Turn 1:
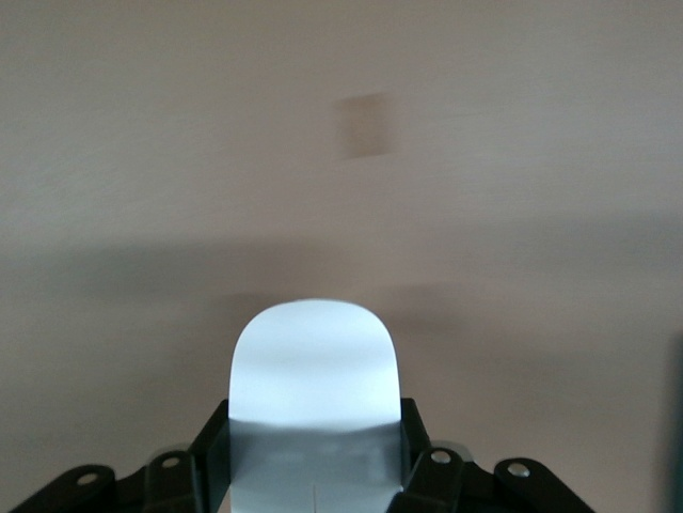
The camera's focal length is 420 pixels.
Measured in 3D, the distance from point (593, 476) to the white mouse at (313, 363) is 18.4 cm.
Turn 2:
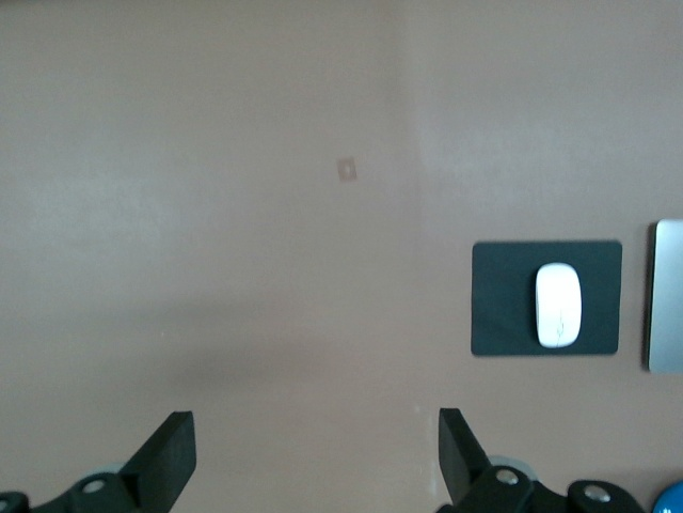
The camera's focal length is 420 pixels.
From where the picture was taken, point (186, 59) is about 54.3 cm away.
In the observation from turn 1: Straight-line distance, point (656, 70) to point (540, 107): 5.5 cm.
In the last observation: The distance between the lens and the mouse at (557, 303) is 56.2 cm.
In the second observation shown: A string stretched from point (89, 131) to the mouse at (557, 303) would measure 67.8 cm.
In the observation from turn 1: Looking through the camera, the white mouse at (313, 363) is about 14.2 cm away.
